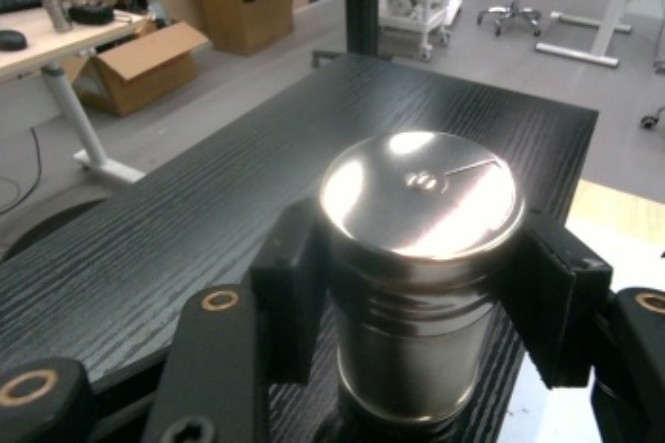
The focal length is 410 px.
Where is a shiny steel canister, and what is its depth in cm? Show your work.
Position in the image: (421, 199)
Endpoints: (330, 253), (494, 300)
Span in pixels = √((494 - 330)² + (300 - 253)²) = 171 px
Real span ≈ 2.9 cm
Distance from the camera = focal length · real span / span in pixels = 410 · 2.9 / 171 = 7.0 cm
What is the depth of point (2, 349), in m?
0.140
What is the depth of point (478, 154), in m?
0.076
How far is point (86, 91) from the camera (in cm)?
193.2
